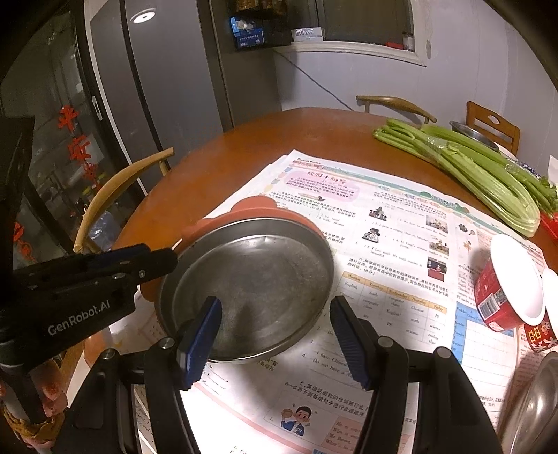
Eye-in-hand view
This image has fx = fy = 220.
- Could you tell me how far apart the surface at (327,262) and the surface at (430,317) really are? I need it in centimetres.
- Just about 11.3 cm.
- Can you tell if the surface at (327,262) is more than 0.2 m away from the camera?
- Nope
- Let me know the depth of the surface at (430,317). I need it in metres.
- Close to 0.147 m.
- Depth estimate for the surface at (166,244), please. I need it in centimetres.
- About 24.6 cm.
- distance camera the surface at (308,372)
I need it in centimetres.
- Approximately 13.9 cm.
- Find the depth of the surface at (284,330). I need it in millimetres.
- The surface at (284,330) sits about 136 mm away.
